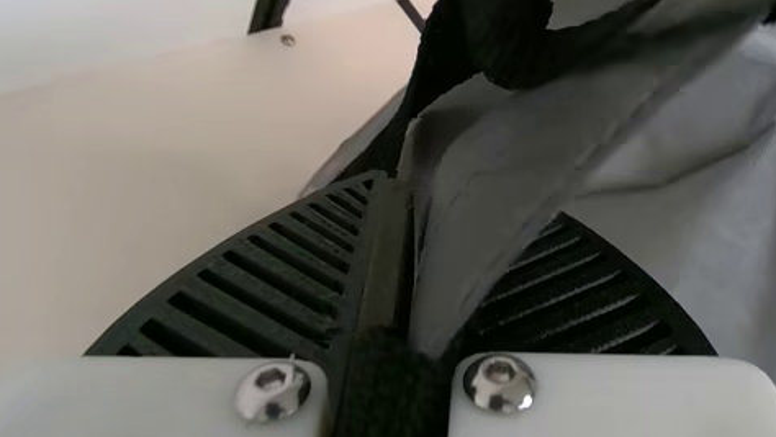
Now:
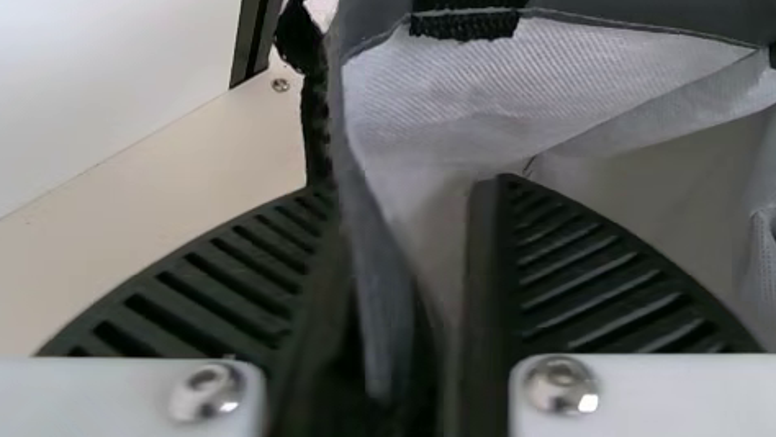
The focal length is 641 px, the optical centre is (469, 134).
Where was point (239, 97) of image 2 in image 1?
[253, 43]
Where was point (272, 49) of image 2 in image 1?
[285, 17]
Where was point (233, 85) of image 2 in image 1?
[249, 33]
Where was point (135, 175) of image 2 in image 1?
[161, 81]
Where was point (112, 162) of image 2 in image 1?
[147, 68]
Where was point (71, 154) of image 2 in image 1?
[120, 51]
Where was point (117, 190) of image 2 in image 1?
[146, 87]
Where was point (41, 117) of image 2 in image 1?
[107, 12]
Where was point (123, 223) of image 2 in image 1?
[145, 110]
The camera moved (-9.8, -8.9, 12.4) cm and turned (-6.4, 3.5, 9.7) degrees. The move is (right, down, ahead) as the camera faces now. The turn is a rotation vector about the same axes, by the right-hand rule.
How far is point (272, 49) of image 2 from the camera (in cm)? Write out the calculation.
In image 1: (285, 17)
Lens distortion: small
With the camera's turn undone = (285, 17) rotated by (6.4, -3.5, -9.7) degrees = (213, -24)
Disparity in y = -24 - 49 = -73 px
Pixels from centre = -24 - 134 = -158 px
Depth = (focal length * move down - pixels from centre * move ahead) / disparity = (641 * (-8.9) - (-158) * 12.4) / (-73) = (-5704.9 - (-1959.2)) / (-73) = -3745.7 / (-73) = 51.3 cm
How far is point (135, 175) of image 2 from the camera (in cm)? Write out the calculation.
In image 1: (161, 81)
Lens distortion: small
With the camera's turn undone = (161, 81) rotated by (6.4, -3.5, -9.7) degrees = (97, 64)
Disparity in y = 64 - 175 = -111 px
Pixels from centre = 64 - 134 = -70 px
Depth = (focal length * move down - pixels from centre * move ahead) / disparity = (641 * (-8.9) - (-70) * 12.4) / (-111) = (-5704.9 - (-868)) / (-111) = -4836.9 / (-111) = 43.6 cm
